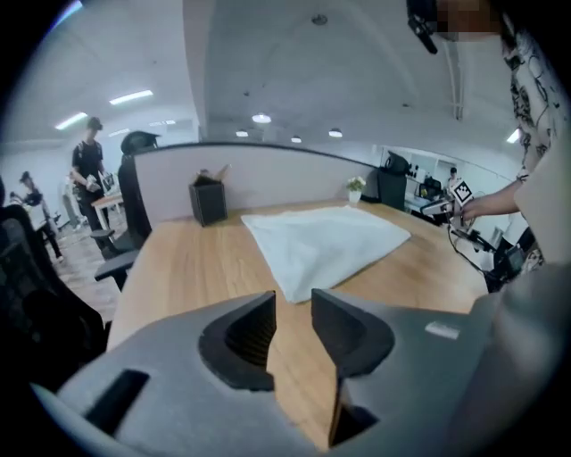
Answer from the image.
What's the range from the camera to the spot at (404, 248)? Answer: Approximately 13.3 inches.
Which would the camera see as farther away: the spot at (336, 110) or the spot at (354, 134)? Answer: The spot at (354, 134) sits farther back.
Farther one, the spot at (222, 296) or the spot at (299, 342)? Answer: It would be the spot at (222, 296).
Figure out the depth difference between the spot at (316, 262) and the closer spot at (282, 299) Answer: It's 3.0 inches deeper.
Measure how far the spot at (316, 262) and the spot at (404, 248) are from each other. Answer: ~11.9 inches
